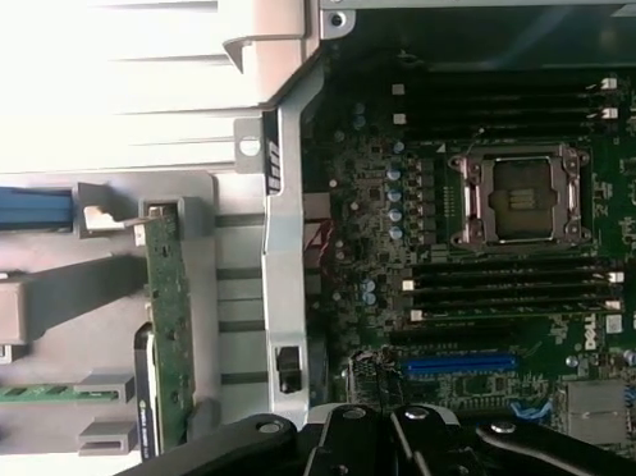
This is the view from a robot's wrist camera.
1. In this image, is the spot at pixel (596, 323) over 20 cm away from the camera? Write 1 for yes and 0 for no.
1
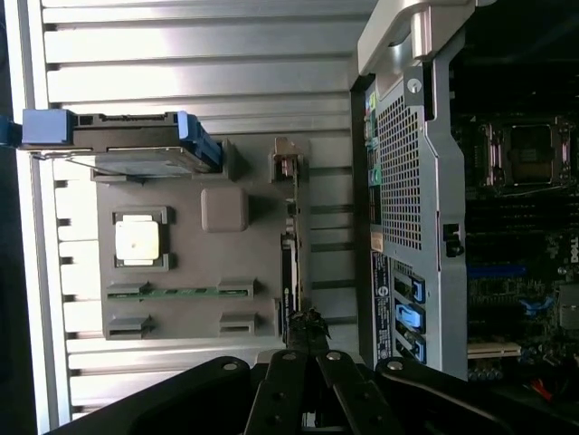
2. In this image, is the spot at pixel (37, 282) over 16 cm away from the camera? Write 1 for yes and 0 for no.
1
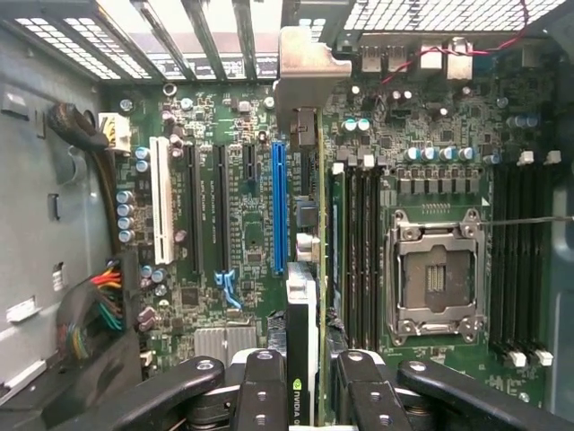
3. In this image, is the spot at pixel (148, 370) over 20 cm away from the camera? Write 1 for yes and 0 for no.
1
